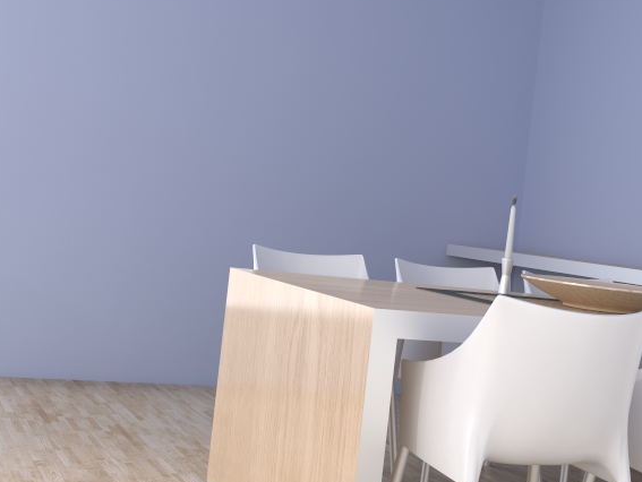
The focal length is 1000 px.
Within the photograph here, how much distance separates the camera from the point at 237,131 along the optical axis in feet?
16.6

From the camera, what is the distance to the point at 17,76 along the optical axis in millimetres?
4577

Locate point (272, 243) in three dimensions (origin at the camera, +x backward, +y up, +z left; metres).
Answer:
(-5.17, -0.01, 0.25)

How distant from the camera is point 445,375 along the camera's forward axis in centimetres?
236

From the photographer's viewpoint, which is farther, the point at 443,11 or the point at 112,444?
the point at 443,11

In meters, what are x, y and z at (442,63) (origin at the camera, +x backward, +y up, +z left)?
(-5.52, 0.97, -0.66)

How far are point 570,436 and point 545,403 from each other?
0.39 ft

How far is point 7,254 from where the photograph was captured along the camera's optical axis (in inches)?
182

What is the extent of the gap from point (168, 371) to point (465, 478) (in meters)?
2.94

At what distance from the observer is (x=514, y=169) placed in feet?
18.9

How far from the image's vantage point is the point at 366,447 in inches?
93.9

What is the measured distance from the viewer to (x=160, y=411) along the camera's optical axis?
14.2ft

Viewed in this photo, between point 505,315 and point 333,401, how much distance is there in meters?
0.53

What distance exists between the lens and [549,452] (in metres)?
2.33

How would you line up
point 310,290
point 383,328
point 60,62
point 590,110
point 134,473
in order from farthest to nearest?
point 590,110 > point 60,62 > point 134,473 > point 310,290 > point 383,328

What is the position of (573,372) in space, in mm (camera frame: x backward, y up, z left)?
(-2268, -288, -552)

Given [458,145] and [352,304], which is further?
[458,145]

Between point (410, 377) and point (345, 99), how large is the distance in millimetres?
2993

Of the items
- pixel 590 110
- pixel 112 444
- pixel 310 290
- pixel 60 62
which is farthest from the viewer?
pixel 590 110

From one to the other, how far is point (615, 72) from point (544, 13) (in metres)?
0.76

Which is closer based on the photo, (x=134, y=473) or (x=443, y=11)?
(x=134, y=473)

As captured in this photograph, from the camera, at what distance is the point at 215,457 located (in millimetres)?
3235

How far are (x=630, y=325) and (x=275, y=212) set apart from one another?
3021 mm
